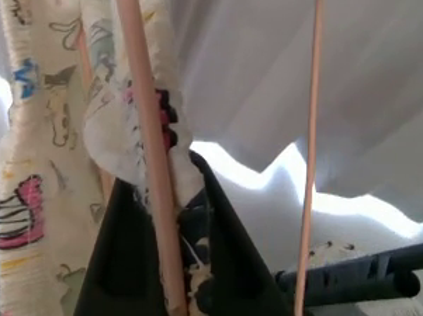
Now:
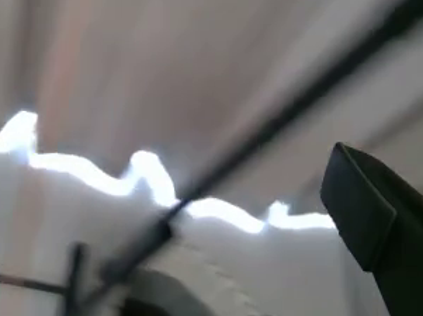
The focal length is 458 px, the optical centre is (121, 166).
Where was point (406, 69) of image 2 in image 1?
out of view
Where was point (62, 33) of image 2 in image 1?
[225, 17]
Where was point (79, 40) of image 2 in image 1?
[244, 25]
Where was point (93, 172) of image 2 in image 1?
[227, 161]
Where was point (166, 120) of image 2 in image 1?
[329, 112]
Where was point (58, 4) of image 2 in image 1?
out of view
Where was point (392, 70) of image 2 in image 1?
out of view
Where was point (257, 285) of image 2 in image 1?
hidden
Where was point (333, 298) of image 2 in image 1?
out of view
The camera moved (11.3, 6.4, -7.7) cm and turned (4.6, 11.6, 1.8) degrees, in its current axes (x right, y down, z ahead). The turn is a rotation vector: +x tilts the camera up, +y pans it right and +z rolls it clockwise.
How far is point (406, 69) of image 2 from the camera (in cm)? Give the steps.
In image 1: out of view, so can't triangulate
Depth ≈ 82.1 cm
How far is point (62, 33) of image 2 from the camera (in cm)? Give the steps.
In image 1: (225, 17)
Lens distortion: small
Without the rotation = (225, 17) rotated by (-4.6, -11.6, -1.8) degrees = (125, 58)
Disparity in x = 125 - 62 = 63 px
Pixels from centre = 125 - 121 = 4 px
Depth = (focal length * move right - pixels from centre * move ahead) / disparity = (458 * 11.3 - 4 * (-7.7)) / 63 = (5175.4 - (-30.8)) / 63 = 5206.2 / 63 = 82.6 cm
